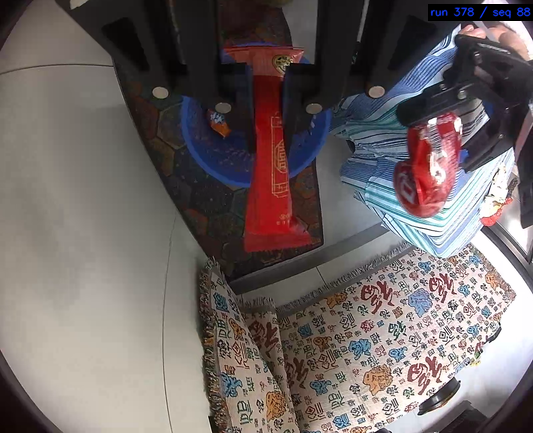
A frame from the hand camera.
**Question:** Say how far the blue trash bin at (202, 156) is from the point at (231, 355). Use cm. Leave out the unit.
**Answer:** 39.1

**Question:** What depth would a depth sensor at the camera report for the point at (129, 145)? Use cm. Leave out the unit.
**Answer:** 33.5

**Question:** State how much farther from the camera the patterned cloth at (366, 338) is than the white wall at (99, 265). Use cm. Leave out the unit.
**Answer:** 31.6

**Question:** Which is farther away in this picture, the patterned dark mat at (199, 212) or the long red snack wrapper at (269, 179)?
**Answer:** patterned dark mat

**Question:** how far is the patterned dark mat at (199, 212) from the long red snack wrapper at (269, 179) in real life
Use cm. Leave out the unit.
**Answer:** 59.2

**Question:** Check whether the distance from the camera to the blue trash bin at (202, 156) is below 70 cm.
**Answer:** yes

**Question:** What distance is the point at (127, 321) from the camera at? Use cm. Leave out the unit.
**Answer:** 17.8

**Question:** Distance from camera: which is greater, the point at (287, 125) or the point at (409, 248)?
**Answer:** point at (409, 248)

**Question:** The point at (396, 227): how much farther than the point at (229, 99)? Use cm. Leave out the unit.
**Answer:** 41.7

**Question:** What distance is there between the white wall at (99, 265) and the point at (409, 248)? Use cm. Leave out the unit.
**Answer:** 94.0

